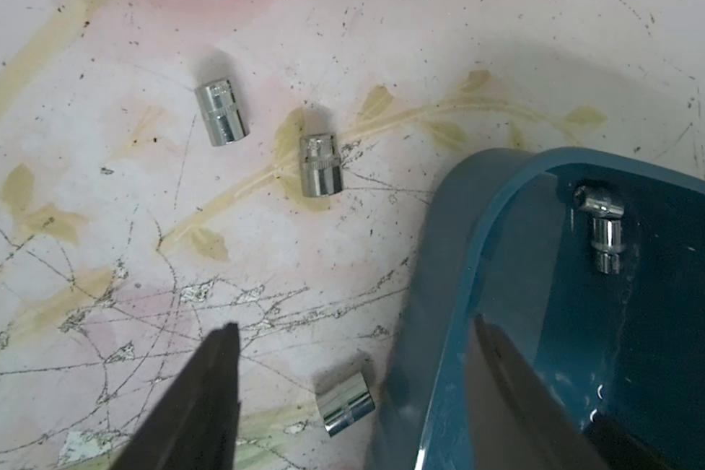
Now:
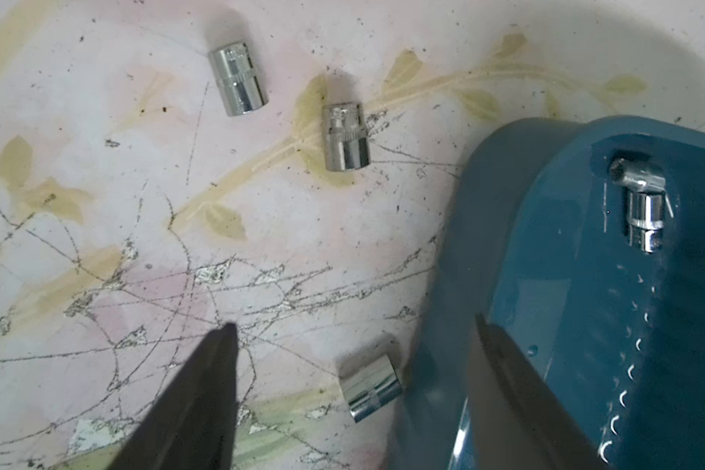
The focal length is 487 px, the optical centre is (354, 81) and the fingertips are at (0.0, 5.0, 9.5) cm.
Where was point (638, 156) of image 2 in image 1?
[600, 184]
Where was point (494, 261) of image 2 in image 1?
[462, 283]
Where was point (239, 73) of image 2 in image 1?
[223, 107]
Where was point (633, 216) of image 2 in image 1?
[597, 241]
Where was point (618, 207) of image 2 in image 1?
[583, 231]
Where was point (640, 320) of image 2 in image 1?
[606, 341]
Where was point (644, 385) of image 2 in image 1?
[612, 404]
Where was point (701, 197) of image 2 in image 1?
[657, 222]
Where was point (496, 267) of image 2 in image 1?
[464, 288]
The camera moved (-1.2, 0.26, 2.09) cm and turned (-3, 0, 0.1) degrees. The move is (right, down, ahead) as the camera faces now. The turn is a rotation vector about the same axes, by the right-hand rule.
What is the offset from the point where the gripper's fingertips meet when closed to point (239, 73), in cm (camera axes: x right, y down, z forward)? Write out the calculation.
Match in image 1: (223, 107)
Lens distortion: small
Without the rotation = (223, 107) rotated by (3, 0, -0.1) degrees = (223, 82)
Shift in x = 223 - 239 = -16 px
Pixels from centre = 223 - 354 = -131 px
Depth = (focal length * move right - pixels from centre * move ahead) / shift = (487 * (-1.2) - (-131) * 2.09) / (-16) = (-584.4 - (-273.79)) / (-16) = -310.61 / (-16) = 19.4 cm
Right of the camera = (x - centre x) * depth / focal length = (239 - 354) * 19.4 / 487 = -4.6 cm
Down from the camera = (y - centre y) * depth / focal length = (73 - 81) * 19.4 / 487 = -0.3 cm
From the fingertips = (right, down, depth) - fingertips = (-4.6, -0.3, 19.4) - (0.0, 5.0, 9.5) = (-4.6, -5.3, 9.9) cm
If I closed now, would that point be between the fingertips? no
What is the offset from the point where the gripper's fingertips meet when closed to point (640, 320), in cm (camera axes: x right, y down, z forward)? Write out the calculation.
Match in image 1: (606, 341)
Lens distortion: small
Without the rotation = (606, 341) rotated by (3, 0, -0.1) degrees = (600, 309)
Shift in x = 600 - 640 = -40 px
Pixels from centre = 600 - 354 = 246 px
Depth = (focal length * move right - pixels from centre * move ahead) / shift = (487 * (-1.2) - 246 * 2.09) / (-40) = (-584.4 - 514.14) / (-40) = -1098.54 / (-40) = 27.5 cm
Right of the camera ≈ 16.2 cm
Down from the camera ≈ 12.7 cm
From the fingertips = (right, down, depth) - fingertips = (16.2, 12.7, 27.5) - (0.0, 5.0, 9.5) = (16.2, 7.7, 18.0) cm
If I closed now, would that point be between the fingertips? no
